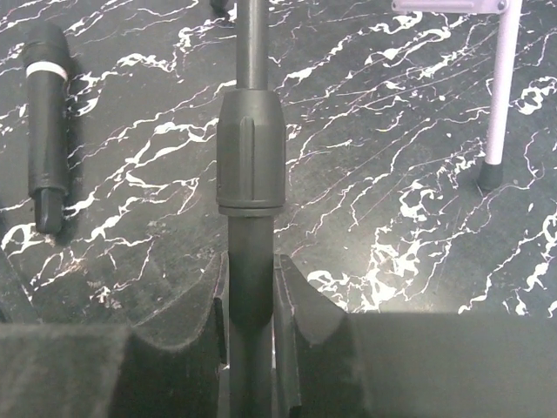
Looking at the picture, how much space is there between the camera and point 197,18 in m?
0.452

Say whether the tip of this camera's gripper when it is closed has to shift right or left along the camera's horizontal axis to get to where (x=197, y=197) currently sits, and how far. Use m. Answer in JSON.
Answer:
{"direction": "left", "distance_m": 0.066}

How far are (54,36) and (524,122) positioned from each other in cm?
51.5

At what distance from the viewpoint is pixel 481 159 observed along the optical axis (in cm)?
38.9

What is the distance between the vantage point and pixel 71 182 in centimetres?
35.2

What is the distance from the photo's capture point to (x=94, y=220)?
0.337m

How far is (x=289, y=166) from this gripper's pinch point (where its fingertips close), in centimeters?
23.3

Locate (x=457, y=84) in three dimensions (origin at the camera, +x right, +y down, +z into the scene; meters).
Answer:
(0.199, -0.139, 0.430)

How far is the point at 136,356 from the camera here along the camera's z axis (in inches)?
1.39

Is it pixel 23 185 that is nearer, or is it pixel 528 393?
pixel 528 393

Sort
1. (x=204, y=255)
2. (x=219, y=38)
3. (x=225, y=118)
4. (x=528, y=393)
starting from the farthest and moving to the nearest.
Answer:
(x=219, y=38) → (x=204, y=255) → (x=225, y=118) → (x=528, y=393)

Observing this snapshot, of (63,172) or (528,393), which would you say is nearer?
(528,393)

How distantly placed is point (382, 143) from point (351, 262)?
0.438ft

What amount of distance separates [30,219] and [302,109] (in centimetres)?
28.7

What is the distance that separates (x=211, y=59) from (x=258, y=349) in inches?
14.76

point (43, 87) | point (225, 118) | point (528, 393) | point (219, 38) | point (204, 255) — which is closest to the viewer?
point (528, 393)

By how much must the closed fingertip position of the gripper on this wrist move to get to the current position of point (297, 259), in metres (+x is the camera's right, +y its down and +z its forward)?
(0.026, 0.024, 0.184)

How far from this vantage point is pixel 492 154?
35.1 cm

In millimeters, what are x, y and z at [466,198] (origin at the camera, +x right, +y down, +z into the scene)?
(180, -10, 369)

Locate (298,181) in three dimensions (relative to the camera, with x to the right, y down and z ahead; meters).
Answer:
(0.018, -0.026, 0.366)

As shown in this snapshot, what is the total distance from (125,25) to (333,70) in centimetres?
25.4

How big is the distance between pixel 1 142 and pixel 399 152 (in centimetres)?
40.3

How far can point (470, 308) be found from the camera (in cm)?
32.4

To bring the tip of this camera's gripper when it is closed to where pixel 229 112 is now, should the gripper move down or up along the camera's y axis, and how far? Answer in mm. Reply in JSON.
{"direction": "up", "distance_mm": 54}

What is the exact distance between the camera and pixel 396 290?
327 millimetres

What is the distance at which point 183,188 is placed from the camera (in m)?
0.356
